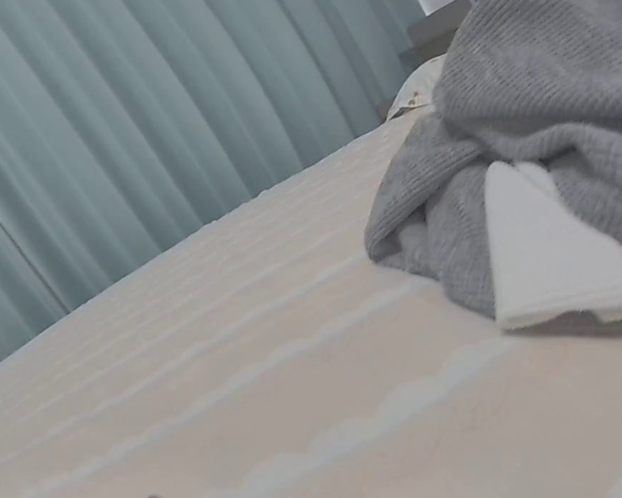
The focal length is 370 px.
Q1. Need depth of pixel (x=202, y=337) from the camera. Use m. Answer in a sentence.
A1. The distance from the camera to pixel (x=202, y=337) is 0.273 metres.

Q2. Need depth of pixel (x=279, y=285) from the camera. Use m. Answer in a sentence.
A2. The distance from the camera to pixel (x=279, y=285) is 0.301 metres.

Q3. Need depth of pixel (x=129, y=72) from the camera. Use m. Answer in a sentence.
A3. The distance from the camera to pixel (x=129, y=72) is 1.142 metres.

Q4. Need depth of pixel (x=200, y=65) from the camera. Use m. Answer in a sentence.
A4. The distance from the camera to pixel (x=200, y=65) is 1.213 metres.

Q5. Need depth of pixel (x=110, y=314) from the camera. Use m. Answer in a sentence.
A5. The distance from the camera to pixel (x=110, y=314) is 0.527 metres.

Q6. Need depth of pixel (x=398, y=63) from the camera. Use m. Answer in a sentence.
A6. The distance from the camera to pixel (x=398, y=63) is 1.461 metres.

